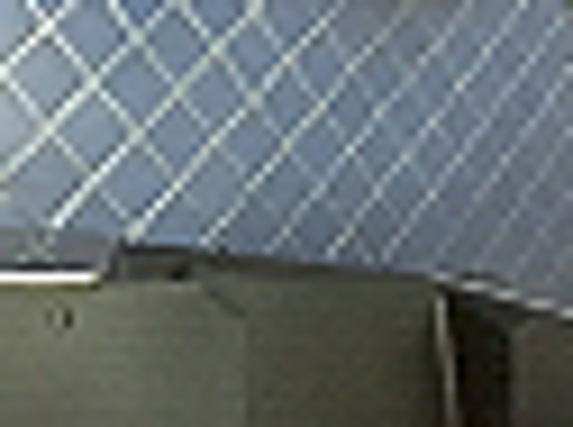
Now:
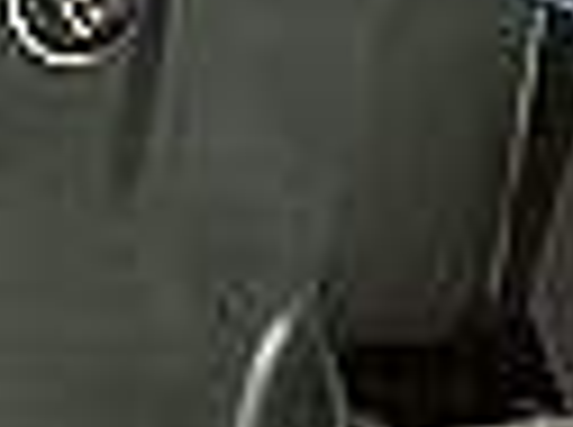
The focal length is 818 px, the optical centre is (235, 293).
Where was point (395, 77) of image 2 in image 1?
[294, 408]
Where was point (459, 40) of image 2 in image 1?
[360, 352]
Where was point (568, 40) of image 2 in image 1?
[481, 327]
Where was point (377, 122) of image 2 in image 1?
out of view
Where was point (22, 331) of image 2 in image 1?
out of view
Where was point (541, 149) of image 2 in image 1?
out of view
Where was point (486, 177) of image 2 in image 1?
out of view
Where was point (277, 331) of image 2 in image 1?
out of view
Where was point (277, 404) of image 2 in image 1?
out of view
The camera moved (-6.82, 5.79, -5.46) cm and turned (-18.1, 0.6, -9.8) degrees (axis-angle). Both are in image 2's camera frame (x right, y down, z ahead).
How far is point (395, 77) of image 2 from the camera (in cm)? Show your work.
Match in image 1: (294, 408)
Lens distortion: small
Without the rotation = (294, 408) rotated by (18.1, -0.6, 9.8) degrees = (287, 156)
Parallax in x = 287 - 395 = -108 px
Pixels from centre = 287 - 235 = 52 px
Depth = (focal length * move right - pixels from centre * move ahead) / parallax = (818 * (-6.82) - 52 * (-5.46)) / (-108) = (-5578.76 - (-283.92)) / (-108) = -5294.84 / (-108) = 49.0 cm
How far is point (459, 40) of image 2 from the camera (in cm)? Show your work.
Match in image 1: (360, 352)
Lens distortion: small
Without the rotation = (360, 352) rotated by (18.1, -0.6, 9.8) degrees = (364, 111)
Parallax in x = 364 - 459 = -95 px
Pixels from centre = 364 - 235 = 129 px
Depth = (focal length * move right - pixels from centre * move ahead) / parallax = (818 * (-6.82) - 129 * (-5.46)) / (-95) = (-5578.76 - (-704.34)) / (-95) = -4874.42 / (-95) = 51.3 cm
